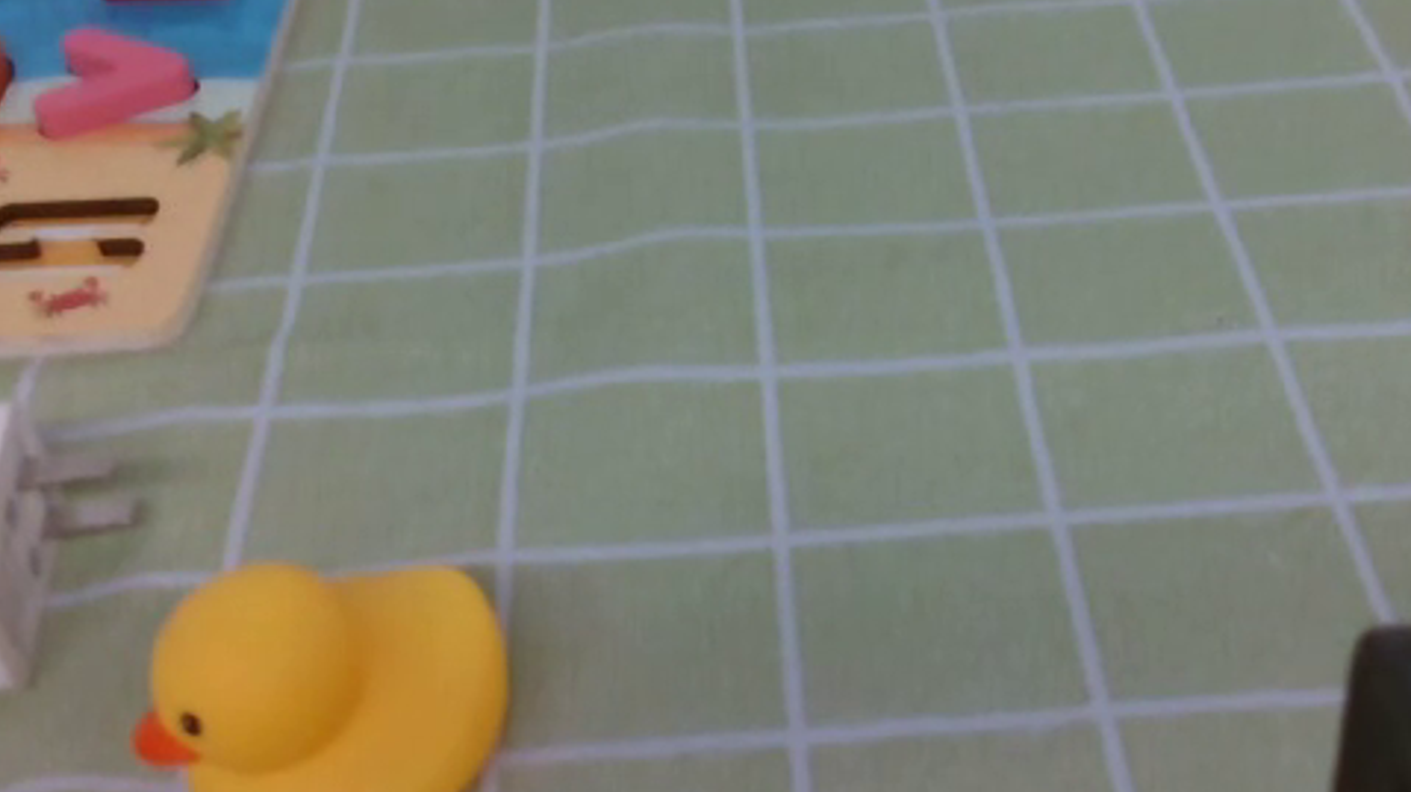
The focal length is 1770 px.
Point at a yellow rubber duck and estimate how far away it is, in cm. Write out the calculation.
Pixel: (331, 711)
Endpoints: (152, 711), (502, 723)
Span in pixels = √((502 − 152)² + (723 − 711)²) = 350 px
Physical span ≈ 5.4 cm
Distance from the camera = focal length × physical span ÷ span in pixels = 1770 × 5.4 ÷ 350 = 27.3 cm
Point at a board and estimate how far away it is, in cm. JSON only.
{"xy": [54, 57], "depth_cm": 43.3}
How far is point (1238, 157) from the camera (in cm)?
40.0
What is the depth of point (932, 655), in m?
0.30
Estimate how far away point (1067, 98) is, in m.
0.42
